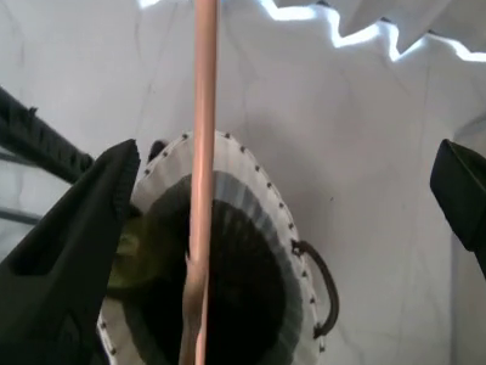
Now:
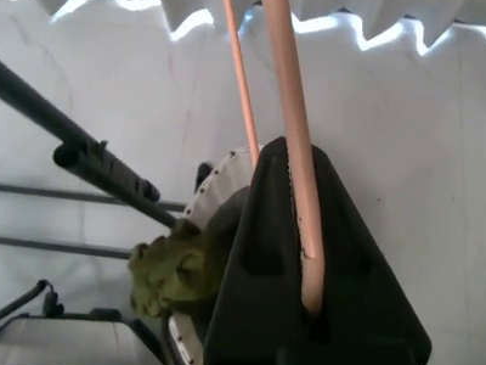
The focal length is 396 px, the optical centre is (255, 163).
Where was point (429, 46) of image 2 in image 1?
[401, 53]
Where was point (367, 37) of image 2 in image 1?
[342, 34]
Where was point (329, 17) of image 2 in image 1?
[307, 8]
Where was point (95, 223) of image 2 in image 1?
[34, 190]
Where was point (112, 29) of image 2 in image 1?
out of view
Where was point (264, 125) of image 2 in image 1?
[226, 112]
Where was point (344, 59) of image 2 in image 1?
[317, 53]
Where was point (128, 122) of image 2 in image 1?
[82, 87]
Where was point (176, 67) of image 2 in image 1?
[142, 36]
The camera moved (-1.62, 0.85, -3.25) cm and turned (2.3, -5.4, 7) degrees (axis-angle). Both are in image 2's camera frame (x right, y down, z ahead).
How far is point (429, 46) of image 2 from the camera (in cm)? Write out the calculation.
Match in image 1: (401, 53)
Lens distortion: small
Corrected for the turn = (401, 53) rotated by (-2.3, 5.4, -7) degrees = (429, 46)
Parallax in x = 429 − 429 = 0 px, too small to triangulate
Depth by eye ≈ 125.8 cm
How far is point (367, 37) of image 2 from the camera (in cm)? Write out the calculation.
Match in image 1: (342, 34)
Lens distortion: small
Corrected for the turn = (342, 34) rotated by (-2.3, 5.4, -7) degrees = (365, 37)
Parallax in x = 365 − 367 = -2 px, too small to triangulate
Depth by eye ≈ 124.3 cm
